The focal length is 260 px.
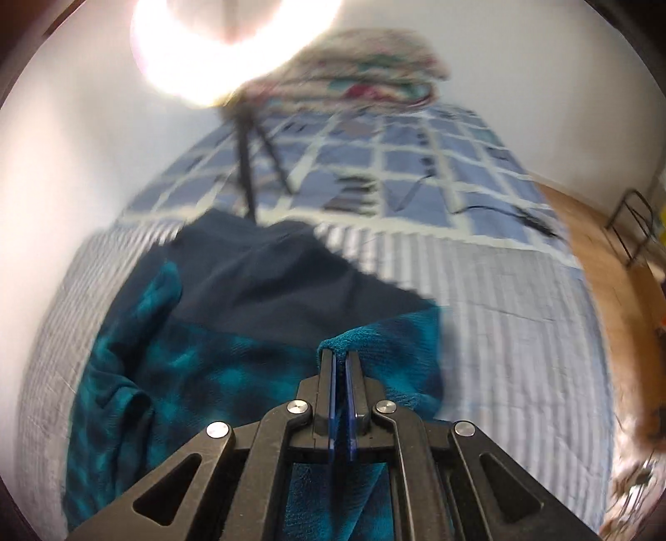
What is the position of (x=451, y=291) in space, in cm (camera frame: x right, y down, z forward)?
(14.1, 0.0, 28.6)

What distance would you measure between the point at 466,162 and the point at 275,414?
660 mm

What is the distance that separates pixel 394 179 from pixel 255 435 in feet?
1.57

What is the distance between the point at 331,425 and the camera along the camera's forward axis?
0.08 metres

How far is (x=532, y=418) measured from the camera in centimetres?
18.6

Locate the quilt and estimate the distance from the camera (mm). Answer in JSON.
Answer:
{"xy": [408, 166], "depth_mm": 483}

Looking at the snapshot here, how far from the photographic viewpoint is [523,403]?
7.83 inches

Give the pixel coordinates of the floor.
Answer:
(590, 232)

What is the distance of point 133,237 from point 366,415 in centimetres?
51.3

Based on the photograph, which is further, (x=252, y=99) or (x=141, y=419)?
(x=252, y=99)

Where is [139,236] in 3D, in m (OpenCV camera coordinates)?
(-0.366, -0.102, 0.370)

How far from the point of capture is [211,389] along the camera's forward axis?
216mm

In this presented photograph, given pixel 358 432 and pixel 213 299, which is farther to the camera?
pixel 213 299

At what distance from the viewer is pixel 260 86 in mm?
652

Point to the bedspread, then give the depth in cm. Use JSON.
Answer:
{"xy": [507, 316], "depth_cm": 26.2}

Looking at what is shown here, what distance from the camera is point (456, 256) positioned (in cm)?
31.8

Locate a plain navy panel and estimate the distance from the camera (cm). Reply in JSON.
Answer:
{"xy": [266, 279], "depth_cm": 27.8}

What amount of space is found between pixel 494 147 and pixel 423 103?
0.927ft

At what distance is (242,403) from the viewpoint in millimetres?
210

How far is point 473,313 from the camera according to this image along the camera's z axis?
26.7 centimetres

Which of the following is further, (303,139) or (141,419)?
(303,139)
